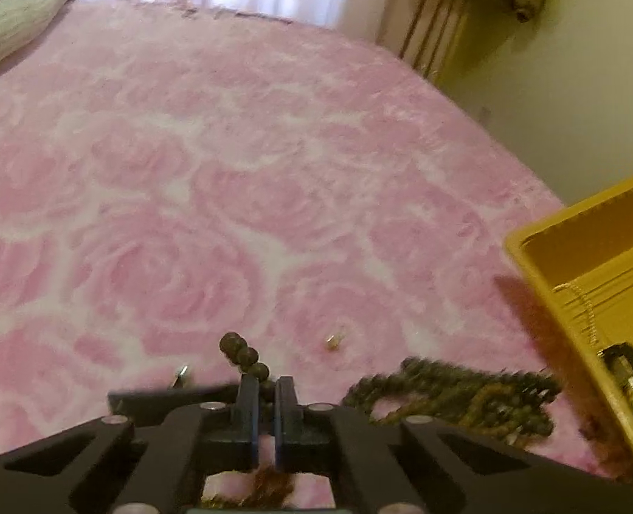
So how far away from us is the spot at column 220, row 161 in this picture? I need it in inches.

About 15.9in.

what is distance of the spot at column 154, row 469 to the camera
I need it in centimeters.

About 6.9cm.

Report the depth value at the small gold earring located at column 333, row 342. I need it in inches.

About 10.1in.

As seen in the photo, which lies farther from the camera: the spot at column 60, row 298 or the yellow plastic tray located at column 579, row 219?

The yellow plastic tray located at column 579, row 219.

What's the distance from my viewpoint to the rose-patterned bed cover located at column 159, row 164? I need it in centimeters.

About 36.6cm.

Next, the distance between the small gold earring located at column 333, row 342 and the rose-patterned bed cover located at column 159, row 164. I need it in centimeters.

About 22.2cm.

